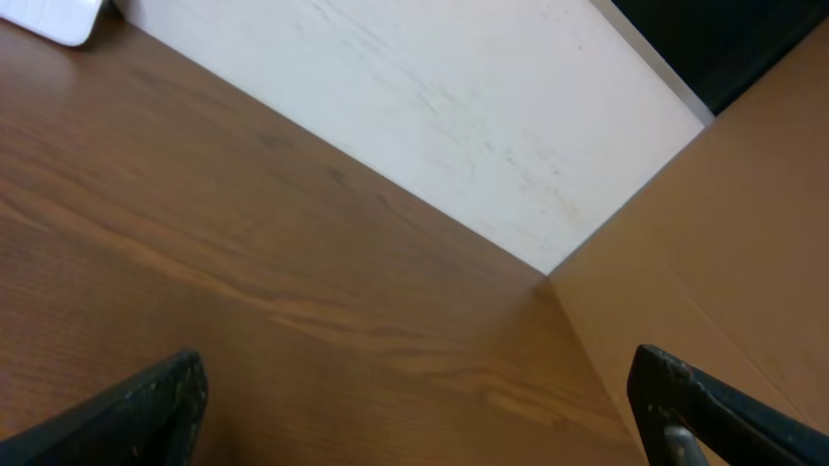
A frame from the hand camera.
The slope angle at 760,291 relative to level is 89 degrees.
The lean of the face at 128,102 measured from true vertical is 90 degrees.
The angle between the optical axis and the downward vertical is 65 degrees.
